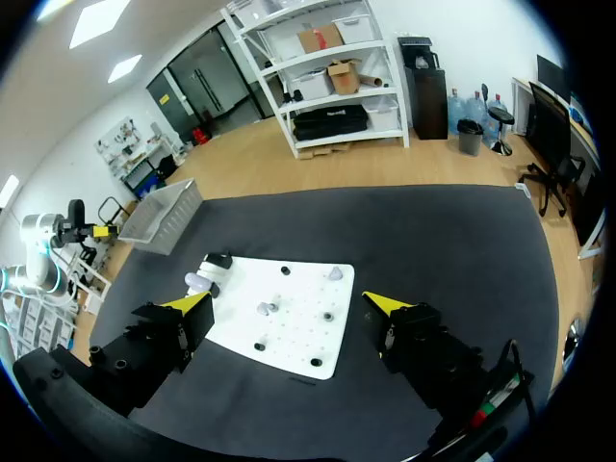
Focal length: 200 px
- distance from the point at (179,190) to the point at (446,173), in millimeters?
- The straight-line distance between the point at (179,190) and the point at (446,173) is 1688mm.
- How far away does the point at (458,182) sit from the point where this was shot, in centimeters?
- The distance between the lens and the point at (458,182) is 111.8cm.
